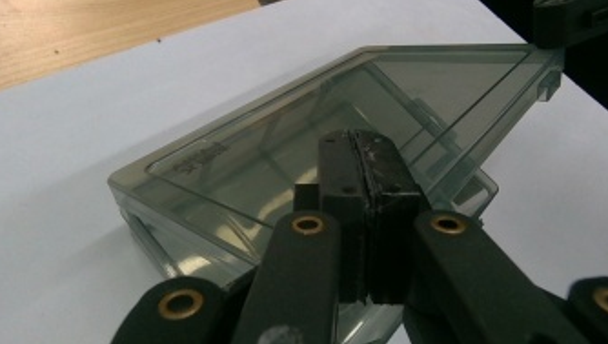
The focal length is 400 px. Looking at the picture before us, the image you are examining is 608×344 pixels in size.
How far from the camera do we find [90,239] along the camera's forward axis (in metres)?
0.207

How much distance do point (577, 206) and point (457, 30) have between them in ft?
0.726

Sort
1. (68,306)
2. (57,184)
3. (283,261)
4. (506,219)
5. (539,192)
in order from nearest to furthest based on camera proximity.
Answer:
(283,261)
(68,306)
(57,184)
(506,219)
(539,192)

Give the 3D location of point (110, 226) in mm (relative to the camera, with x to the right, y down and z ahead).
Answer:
(-103, 29, 213)

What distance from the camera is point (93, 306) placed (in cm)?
19.3

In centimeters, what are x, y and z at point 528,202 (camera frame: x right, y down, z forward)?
(18.8, 2.6, 32.7)

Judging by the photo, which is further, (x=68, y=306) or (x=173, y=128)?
(x=173, y=128)

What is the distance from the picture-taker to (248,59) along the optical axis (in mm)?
308

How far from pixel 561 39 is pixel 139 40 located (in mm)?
285

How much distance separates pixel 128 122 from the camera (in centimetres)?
24.7

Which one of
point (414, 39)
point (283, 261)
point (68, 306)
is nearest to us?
point (283, 261)

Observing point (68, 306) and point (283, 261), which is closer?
point (283, 261)

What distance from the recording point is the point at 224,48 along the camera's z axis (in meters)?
0.305

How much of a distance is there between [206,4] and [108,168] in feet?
0.649

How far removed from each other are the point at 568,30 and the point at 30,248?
27.7cm

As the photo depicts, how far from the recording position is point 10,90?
232 millimetres

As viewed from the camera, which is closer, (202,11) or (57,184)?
(57,184)

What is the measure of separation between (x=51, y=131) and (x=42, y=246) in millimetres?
69

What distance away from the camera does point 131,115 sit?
9.87 inches

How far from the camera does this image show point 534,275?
290 mm

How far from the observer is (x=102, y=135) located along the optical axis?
237 mm

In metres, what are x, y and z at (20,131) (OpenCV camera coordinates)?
(-0.158, -0.023, 0.222)

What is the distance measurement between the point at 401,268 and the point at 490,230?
9.85 inches
